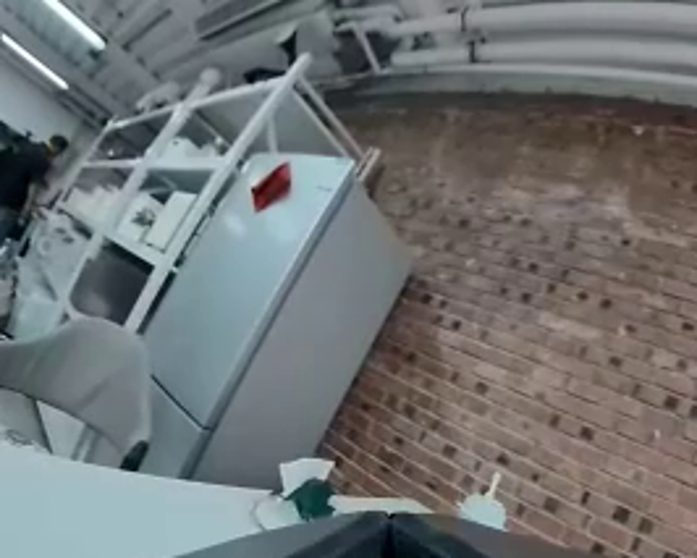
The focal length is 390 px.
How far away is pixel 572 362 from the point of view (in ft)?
3.737

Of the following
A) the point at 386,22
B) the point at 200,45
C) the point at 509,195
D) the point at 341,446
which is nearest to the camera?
the point at 341,446

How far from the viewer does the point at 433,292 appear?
1.544 m

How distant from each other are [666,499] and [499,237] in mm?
1087

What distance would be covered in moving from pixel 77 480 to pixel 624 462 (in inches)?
50.12

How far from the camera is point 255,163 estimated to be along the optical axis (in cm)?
144.0

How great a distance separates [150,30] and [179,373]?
400.7cm

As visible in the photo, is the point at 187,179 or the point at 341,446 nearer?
the point at 341,446

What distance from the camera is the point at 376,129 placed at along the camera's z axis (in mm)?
2255

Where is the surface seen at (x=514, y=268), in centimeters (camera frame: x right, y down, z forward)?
(61.8, -4.6, 140.4)

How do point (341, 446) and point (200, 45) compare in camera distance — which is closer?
point (341, 446)

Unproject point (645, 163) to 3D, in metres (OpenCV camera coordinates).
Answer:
(1.155, -0.482, 1.306)

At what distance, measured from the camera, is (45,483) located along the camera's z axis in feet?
1.125

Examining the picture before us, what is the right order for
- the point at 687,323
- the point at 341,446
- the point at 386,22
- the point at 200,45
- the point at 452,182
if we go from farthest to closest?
the point at 200,45, the point at 386,22, the point at 452,182, the point at 341,446, the point at 687,323

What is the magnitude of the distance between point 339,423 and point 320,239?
2.468 ft

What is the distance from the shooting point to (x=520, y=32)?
5.127 feet

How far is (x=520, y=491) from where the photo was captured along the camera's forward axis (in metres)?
1.035

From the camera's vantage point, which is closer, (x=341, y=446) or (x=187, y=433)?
(x=187, y=433)

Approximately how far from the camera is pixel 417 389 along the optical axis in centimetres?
138.2

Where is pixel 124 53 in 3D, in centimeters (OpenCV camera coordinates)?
(-263.5, -266.6, 411.4)

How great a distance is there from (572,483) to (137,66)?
5.512m

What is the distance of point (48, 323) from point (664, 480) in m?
2.776

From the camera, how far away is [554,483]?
99.4 centimetres
